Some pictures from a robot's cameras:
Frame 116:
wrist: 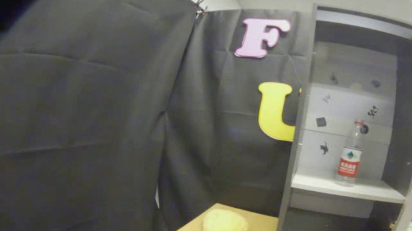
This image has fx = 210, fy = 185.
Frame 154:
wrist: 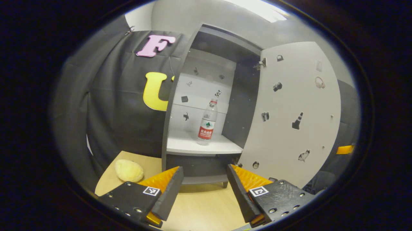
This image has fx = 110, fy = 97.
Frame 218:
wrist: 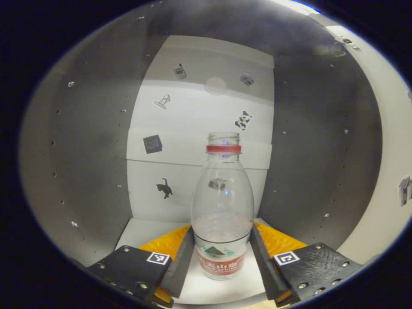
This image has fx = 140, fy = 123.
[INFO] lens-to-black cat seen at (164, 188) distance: 31.6 cm
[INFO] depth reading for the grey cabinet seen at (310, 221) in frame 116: 58.2 cm
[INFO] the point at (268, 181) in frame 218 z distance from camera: 34.7 cm
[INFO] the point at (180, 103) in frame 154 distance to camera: 61.9 cm
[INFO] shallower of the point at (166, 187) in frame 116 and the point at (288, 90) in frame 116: the point at (288, 90) in frame 116
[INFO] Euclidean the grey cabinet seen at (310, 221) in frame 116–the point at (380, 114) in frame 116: 58.5 cm
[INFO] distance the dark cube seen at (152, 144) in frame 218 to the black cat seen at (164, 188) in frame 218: 12.5 cm
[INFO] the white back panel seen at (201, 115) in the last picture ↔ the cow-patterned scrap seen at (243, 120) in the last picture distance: 10.8 cm
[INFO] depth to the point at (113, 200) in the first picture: 89.5 cm
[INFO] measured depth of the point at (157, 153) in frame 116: 117.7 cm
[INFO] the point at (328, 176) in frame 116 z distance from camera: 60.0 cm
